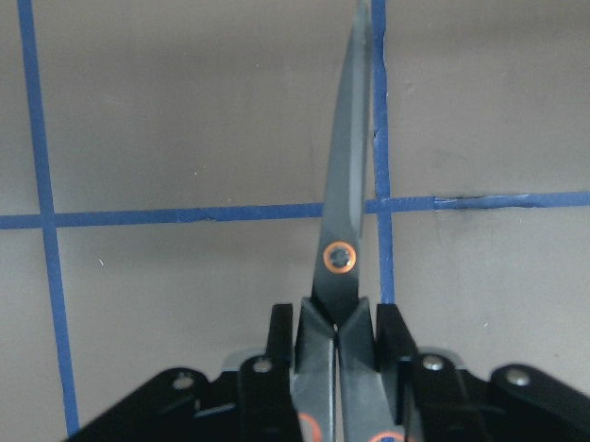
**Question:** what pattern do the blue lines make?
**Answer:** a grid

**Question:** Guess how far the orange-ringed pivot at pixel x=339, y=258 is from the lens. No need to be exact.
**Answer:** Around 0.14 m.

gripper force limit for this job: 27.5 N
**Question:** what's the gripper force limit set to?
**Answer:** 27.5 N

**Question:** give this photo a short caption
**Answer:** gripper holding a grey blade-like object

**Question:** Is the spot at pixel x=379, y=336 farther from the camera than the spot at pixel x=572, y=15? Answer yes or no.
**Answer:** No.

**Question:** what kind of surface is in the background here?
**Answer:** a flat grey surface with blue lines

